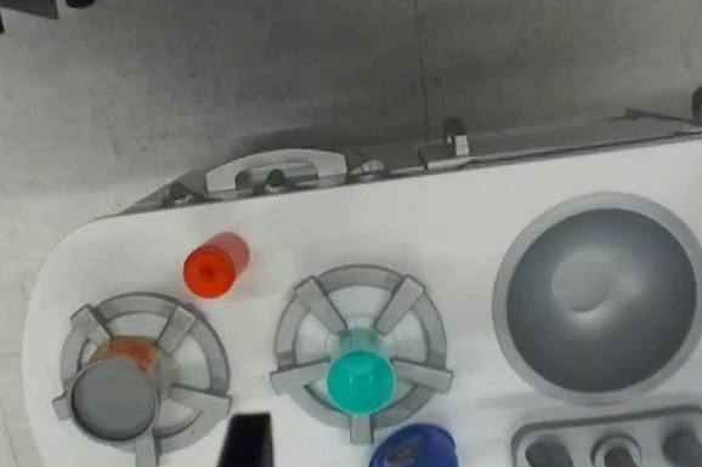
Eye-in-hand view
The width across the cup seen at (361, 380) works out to 4.8 centimeters.
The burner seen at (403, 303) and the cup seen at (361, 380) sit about 6.5 centimeters from each other.
